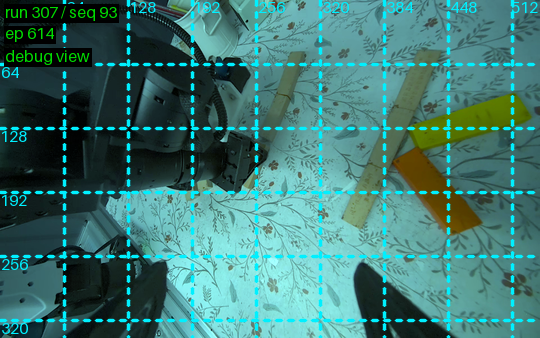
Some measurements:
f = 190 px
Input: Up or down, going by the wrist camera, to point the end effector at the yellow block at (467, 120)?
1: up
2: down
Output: 1
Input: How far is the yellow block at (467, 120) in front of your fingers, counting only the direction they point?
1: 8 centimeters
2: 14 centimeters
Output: 2
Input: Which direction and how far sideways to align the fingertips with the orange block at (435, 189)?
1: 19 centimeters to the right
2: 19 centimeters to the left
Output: 1
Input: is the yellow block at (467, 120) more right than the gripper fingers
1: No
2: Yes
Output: 2
